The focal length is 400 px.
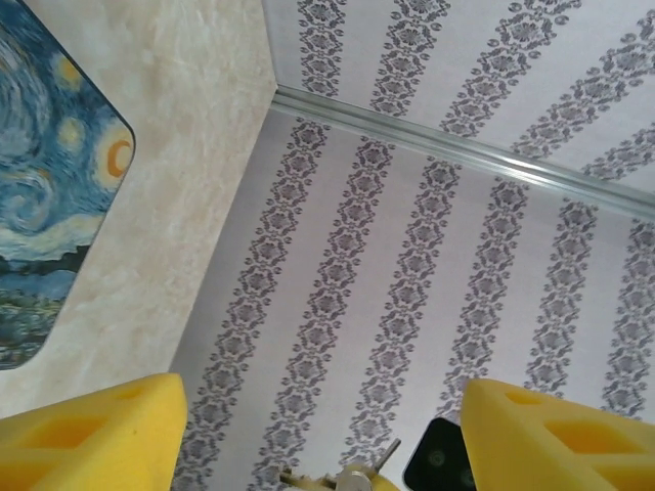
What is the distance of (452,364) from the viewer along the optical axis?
70.6 centimetres

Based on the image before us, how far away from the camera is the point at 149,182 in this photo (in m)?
0.39

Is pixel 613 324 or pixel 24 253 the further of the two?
pixel 613 324

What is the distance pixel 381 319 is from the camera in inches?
28.36

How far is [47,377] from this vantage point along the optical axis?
329 millimetres

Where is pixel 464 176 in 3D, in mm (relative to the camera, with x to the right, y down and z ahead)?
(277, -140, 776)

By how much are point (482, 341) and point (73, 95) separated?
712 millimetres

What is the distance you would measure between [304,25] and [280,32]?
0.05 meters

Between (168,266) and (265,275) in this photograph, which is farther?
(265,275)

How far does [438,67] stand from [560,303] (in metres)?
0.47

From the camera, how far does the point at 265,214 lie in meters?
0.76

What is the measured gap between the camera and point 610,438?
0.07 meters

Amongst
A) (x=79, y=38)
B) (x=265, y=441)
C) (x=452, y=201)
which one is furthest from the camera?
(x=452, y=201)

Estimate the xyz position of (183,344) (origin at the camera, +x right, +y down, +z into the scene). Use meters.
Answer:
(-0.241, 0.168, 0.705)

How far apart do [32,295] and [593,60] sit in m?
0.64

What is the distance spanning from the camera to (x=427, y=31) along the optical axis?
0.55m

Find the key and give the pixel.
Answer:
[344,477]

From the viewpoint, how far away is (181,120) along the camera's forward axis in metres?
0.42
